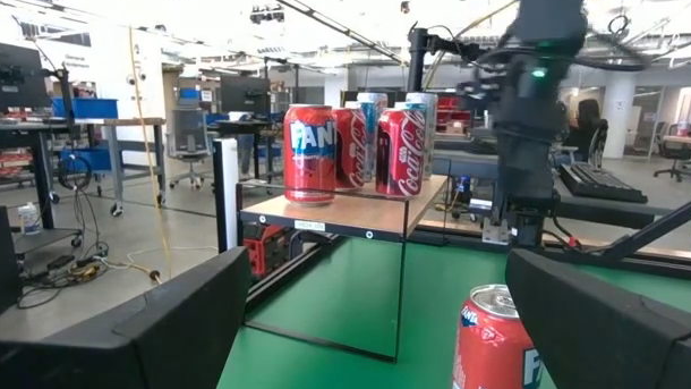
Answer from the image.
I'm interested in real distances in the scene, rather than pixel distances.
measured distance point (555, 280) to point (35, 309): 2.51 metres
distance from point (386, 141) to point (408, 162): 0.04 metres
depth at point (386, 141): 0.51 metres
